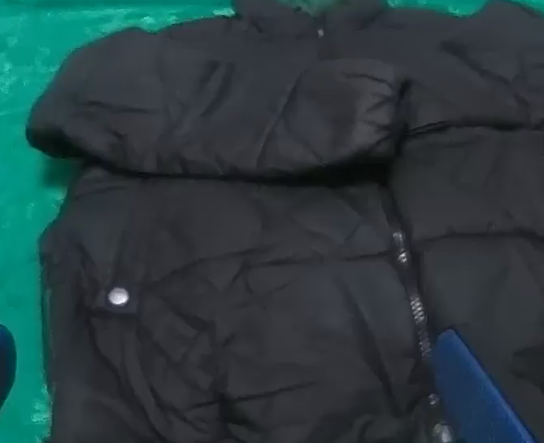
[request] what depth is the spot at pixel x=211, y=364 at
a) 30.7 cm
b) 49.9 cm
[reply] a
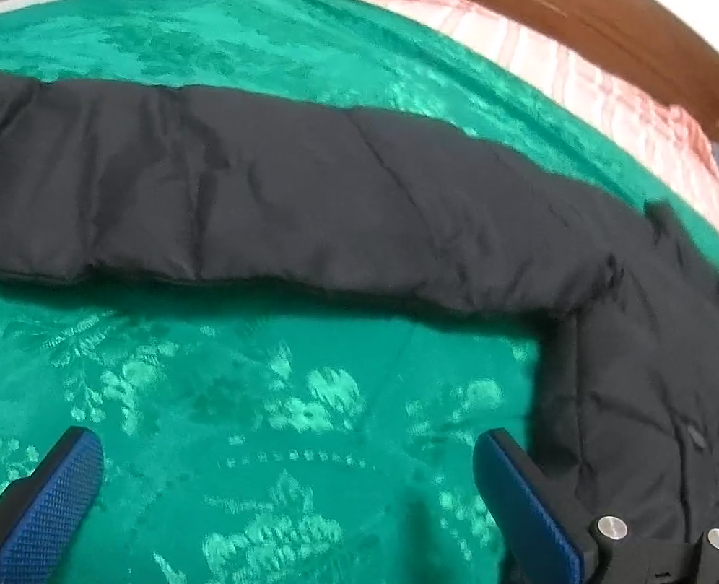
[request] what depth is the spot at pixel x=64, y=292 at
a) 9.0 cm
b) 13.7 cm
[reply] b
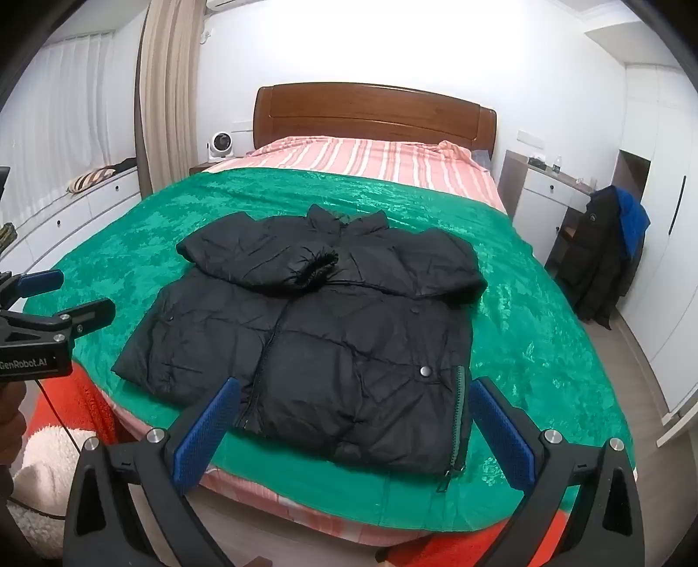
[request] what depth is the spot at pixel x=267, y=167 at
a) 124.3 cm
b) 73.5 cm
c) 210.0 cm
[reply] a
